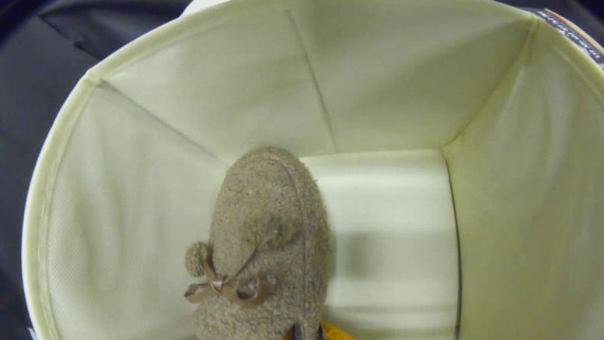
[request] Figure out whether the surface at column 312, row 126 or the surface at column 404, row 173 is nearer the camera. Format: JSON
[reply] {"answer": "surface at column 312, row 126"}
[request] The surface at column 362, row 240 nearer to the lens than the surface at column 494, row 317? Format: JSON
[reply] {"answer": false}
[request] distance from camera to the surface at column 352, row 134 (m)? Format: JSON
[reply] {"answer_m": 0.167}
[request] If I'm looking through this camera, how far away is the surface at column 159, row 191 (m)? Format: JSON
[reply] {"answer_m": 0.127}
[request] how far away is the surface at column 159, row 191 from the surface at column 352, row 134
In m, please. Format: JSON
[reply] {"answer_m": 0.128}
[request] Estimate the distance from the camera to the surface at column 413, row 199. In m, please. Format: JSON
[reply] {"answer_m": 0.172}
[request] How far is it from the surface at column 494, row 317 over to the surface at column 362, row 240 (m)? Format: JSON
[reply] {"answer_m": 0.110}
